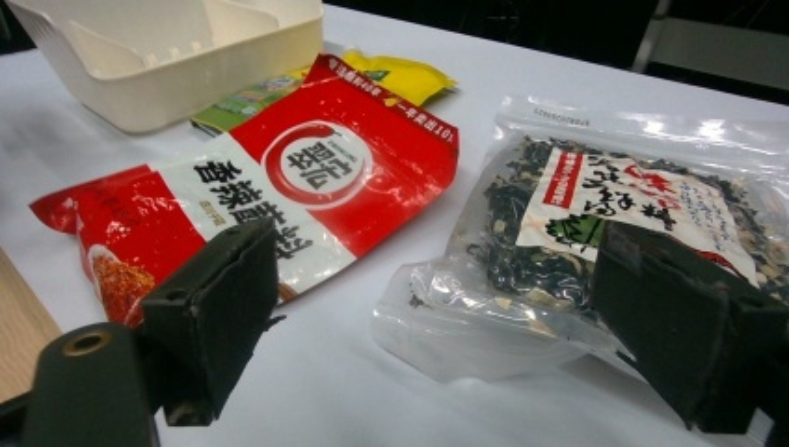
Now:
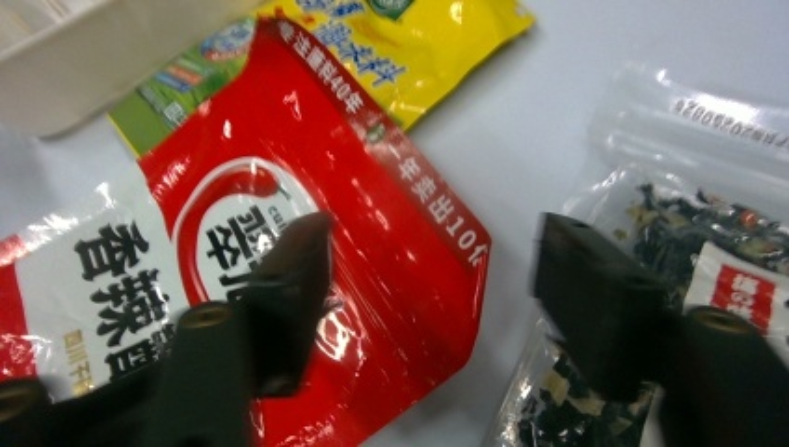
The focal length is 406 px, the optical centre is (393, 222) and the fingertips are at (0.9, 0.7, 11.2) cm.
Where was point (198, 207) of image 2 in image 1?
[278, 147]
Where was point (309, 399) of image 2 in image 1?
[362, 213]
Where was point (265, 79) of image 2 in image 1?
[318, 86]
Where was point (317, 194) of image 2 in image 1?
[357, 131]
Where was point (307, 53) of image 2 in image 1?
[345, 74]
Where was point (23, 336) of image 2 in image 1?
[172, 199]
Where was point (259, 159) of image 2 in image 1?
[319, 120]
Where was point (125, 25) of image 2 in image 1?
[213, 68]
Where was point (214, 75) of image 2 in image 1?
[273, 95]
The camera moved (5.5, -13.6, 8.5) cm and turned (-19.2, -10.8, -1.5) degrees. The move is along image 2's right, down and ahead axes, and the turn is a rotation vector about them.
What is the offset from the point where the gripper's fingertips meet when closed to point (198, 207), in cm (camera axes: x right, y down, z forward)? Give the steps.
Same point in image 1: (278, 147)
Lens distortion: small
With the camera's turn undone = (278, 147) rotated by (19.2, 10.8, 1.5) degrees = (353, -6)
Parallax in y = -6 − 207 = -213 px
Pixels from centre = -6 − 222 = -228 px
Depth = (focal length × move down − pixels from centre × move ahead) ÷ parallax = (406 × (-13.6) − (-228) × 8.5) ÷ (-213) = (-5521.6 − (-1938)) ÷ (-213) = -3583.6 ÷ (-213) = 16.8 cm
Right of the camera = (x − centre x) × depth ÷ focal length = (198 − 393) × 16.8 ÷ 406 = -8.1 cm
Down from the camera = (y − centre y) × depth ÷ focal length = (207 − 222) × 16.8 ÷ 406 = -0.6 cm
From the fingertips = (right, down, depth) − fingertips = (-8.1, -0.6, 16.8) − (0.9, 0.7, 11.2) = (-9.0, -1.3, 5.6) cm
Is that point where the fingertips would close? no
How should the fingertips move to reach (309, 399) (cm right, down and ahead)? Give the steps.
Same point in image 1: (362, 213)
Lens distortion: small
With the camera's turn undone = (362, 213) rotated by (19.2, 10.8, 1.5) degrees = (442, 70)
Parallax in y = 70 − 399 = -329 px
Pixels from centre = 70 − 222 = -152 px
Depth = (focal length × move down − pixels from centre × move ahead) ÷ parallax = (406 × (-13.6) − (-152) × 8.5) ÷ (-329) = (-5521.6 − (-1292)) ÷ (-329) = -4229.6 ÷ (-329) = 12.9 cm
Right of the camera = (x − centre x) × depth ÷ focal length = (309 − 393) × 12.9 ÷ 406 = -2.7 cm
Down from the camera = (y − centre y) × depth ÷ focal length = (399 − 222) × 12.9 ÷ 406 = 5.6 cm
From the fingertips = (right, down, depth) − fingertips = (-2.7, 5.6, 12.9) − (0.9, 0.7, 11.2) = (-3.6, 4.9, 1.7) cm
Is that point where the fingertips would close? no
